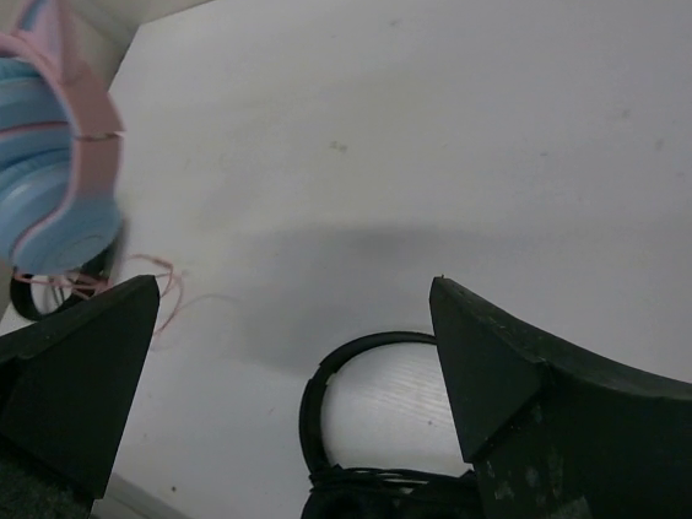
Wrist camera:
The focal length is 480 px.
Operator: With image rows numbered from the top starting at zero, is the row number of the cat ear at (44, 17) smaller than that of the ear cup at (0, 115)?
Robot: Yes.
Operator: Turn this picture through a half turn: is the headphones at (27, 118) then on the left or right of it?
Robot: Right.
